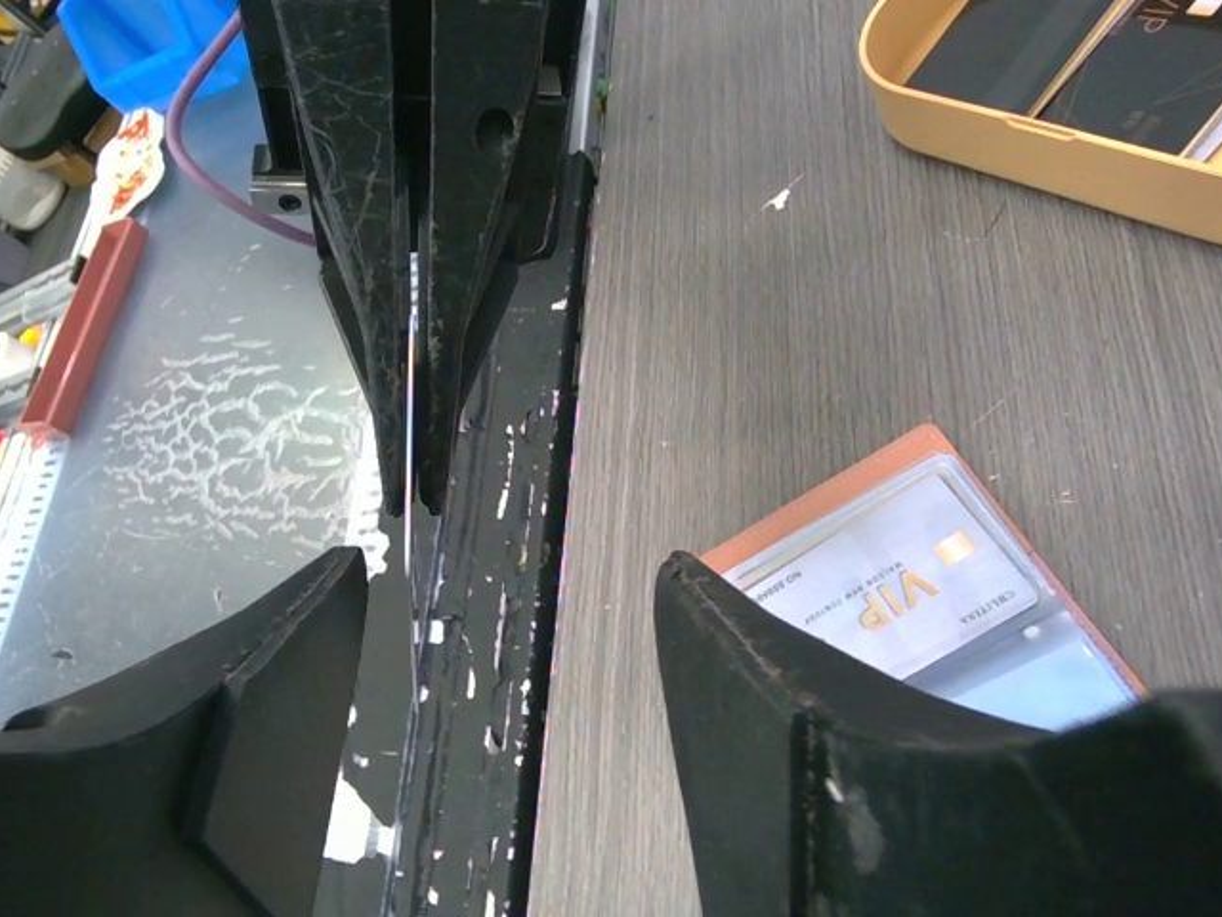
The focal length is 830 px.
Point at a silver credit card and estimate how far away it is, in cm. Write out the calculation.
Location: (909, 581)
Endpoints: (846, 522), (937, 658)
Size in the image = sqrt((937 - 846)^2 + (658 - 522)^2) = 164 px
True size: about 5.5 cm
Distance from the camera = focal length * true size / size in the image = 830 * 5.5 / 164 = 27.8 cm
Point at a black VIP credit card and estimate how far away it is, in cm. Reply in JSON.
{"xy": [1180, 52], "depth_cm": 29.7}
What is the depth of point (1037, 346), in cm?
29.9
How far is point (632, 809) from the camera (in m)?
0.32
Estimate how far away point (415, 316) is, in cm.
17.2
